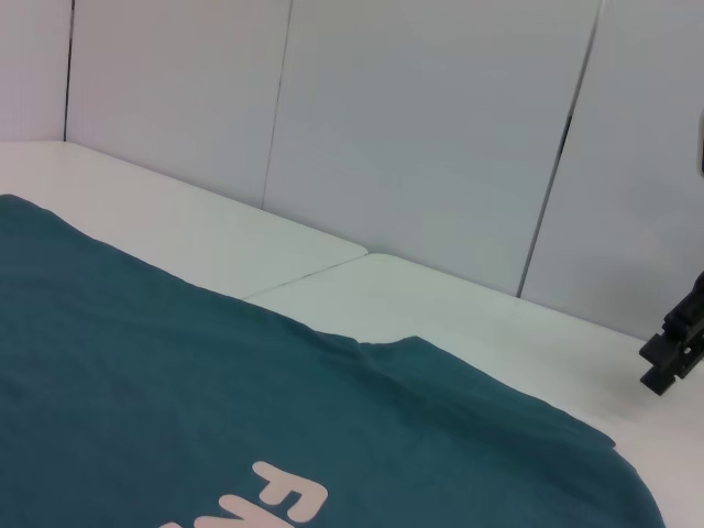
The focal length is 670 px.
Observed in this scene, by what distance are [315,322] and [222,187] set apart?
45.2cm

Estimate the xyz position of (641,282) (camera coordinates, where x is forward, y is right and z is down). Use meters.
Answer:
(0.750, 0.329, 0.015)

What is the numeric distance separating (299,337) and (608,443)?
24.9 cm

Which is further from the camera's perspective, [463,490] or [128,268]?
[128,268]

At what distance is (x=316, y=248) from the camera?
846mm

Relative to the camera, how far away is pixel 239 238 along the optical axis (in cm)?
81.2

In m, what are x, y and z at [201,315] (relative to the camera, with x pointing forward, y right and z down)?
(0.566, -0.120, 0.040)

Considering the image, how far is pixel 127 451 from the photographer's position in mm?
375

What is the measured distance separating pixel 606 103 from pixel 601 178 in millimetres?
80

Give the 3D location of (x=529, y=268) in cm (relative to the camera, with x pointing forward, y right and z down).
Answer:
(80.5, 22.1, 0.1)

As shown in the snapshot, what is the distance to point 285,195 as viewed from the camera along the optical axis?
0.951 m

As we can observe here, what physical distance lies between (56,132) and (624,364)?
3.020ft

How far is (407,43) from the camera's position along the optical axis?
82.4 centimetres

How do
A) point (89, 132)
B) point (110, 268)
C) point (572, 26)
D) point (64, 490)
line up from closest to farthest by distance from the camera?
point (64, 490), point (110, 268), point (572, 26), point (89, 132)

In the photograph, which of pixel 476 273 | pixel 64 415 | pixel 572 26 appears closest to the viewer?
pixel 64 415

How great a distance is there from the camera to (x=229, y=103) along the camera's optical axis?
96.6 centimetres

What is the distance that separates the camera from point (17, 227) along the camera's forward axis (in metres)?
0.660

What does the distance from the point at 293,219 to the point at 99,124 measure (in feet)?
1.253

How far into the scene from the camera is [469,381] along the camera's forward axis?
54.8 centimetres

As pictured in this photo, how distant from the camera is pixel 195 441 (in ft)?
1.297

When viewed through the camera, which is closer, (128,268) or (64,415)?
(64,415)

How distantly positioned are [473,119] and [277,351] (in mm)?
421

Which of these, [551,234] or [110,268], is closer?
[110,268]
